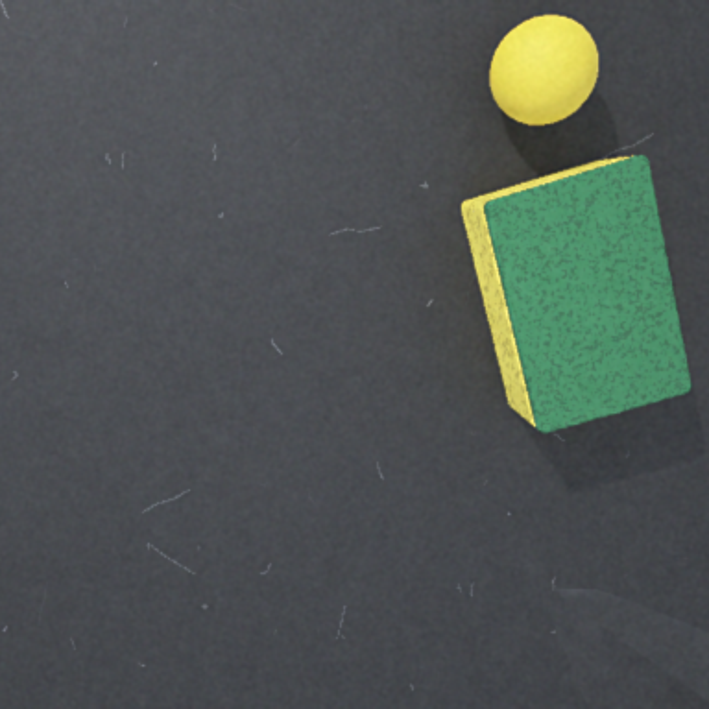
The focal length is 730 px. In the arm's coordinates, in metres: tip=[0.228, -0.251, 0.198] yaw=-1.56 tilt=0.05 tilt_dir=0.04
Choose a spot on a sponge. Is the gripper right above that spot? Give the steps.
Sponge: pixel (578, 292)
Spot straight below the gripper: (270, 357)
Offset right in the image ≈ 0.120 m
Offset up in the image ≈ 0.035 m
Image right, in the arm's axes = (cos(yaw), sin(yaw)) = (cos(-1.56), sin(-1.56)) = (0.011, -1.000)
Image up, in the arm's axes = (-sin(yaw), cos(yaw)) = (1.000, 0.011)
Move = offset right × image right + offset up × image up = 0.120 × (0.011, -1.000) + 0.035 × (1.000, 0.011) = (0.036, -0.120) m
Goal = tip + move = (0.228, -0.251) + (0.036, -0.120) = (0.264, -0.371) m
Length of the move = √(0.036² + (-0.120)²) = 0.125 m
Lined up (within 0.02 m)? 0.125 ≥ 0.02, so no
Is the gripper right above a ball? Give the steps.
Ball: pixel (543, 71)
Spot straight below the gripper: (270, 357)
Offset right in the image ≈ 0.100 m
Offset up in the image ≈ 0.116 m
Image right, in the arm's axes = (cos(yaw), sin(yaw)) = (cos(-1.56), sin(-1.56)) = (0.011, -1.000)
Image up, in the arm's axes = (-sin(yaw), cos(yaw)) = (1.000, 0.011)
Move = offset right × image right + offset up × image up = 0.100 × (0.011, -1.000) + 0.116 × (1.000, 0.011) = (0.117, -0.099) m
Goal = tip + move = (0.228, -0.251) + (0.117, -0.099) = (0.345, -0.350) m
Length of the move = √(0.117² + (-0.099)²) = 0.153 m
Lined up (within 0.02 m)? 0.153 ≥ 0.02, so no
